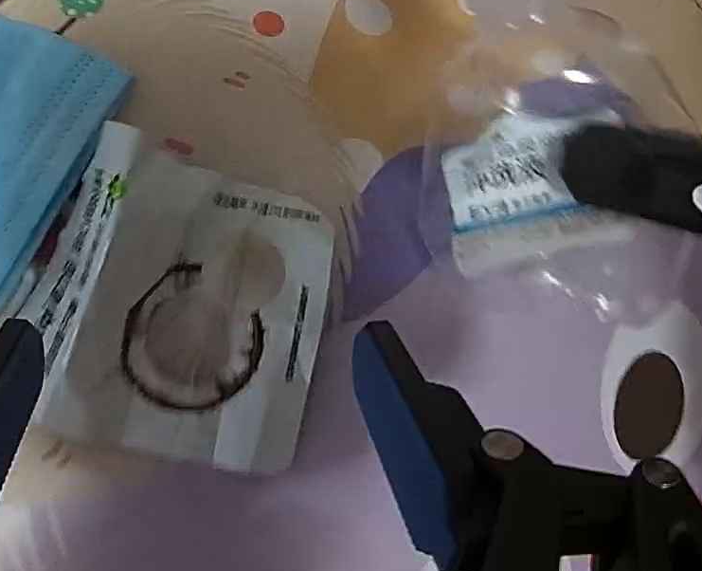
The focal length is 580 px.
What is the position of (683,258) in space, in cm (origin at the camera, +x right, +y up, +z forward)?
(12.5, 0.4, 19.1)

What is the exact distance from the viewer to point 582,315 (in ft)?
0.62

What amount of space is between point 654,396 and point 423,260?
10.9 centimetres

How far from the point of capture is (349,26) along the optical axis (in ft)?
0.61

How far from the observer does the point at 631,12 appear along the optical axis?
1.25 metres

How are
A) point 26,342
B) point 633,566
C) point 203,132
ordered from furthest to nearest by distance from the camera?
point 203,132
point 26,342
point 633,566

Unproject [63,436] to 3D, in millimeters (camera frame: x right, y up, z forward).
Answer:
(-73, -43, 138)

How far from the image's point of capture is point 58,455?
0.448 ft

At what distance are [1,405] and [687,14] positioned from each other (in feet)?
5.86

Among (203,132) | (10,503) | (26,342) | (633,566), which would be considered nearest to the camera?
(633,566)

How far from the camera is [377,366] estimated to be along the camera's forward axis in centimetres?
10.7

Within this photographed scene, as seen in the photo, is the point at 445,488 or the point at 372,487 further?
the point at 372,487

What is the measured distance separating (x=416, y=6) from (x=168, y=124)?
0.10 meters

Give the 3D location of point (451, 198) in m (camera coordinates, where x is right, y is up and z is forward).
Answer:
(0.030, 0.024, 0.169)

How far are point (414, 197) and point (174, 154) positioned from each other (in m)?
0.07

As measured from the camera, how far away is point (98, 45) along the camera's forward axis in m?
0.16

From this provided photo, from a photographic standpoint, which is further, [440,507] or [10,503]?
[10,503]

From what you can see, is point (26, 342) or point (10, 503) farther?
point (10, 503)

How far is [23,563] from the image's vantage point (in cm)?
12.8

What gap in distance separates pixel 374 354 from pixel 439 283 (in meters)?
0.07

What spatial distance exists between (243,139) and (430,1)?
0.09 m

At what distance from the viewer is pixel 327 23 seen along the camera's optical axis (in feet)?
0.60

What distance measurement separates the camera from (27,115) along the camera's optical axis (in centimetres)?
13.3
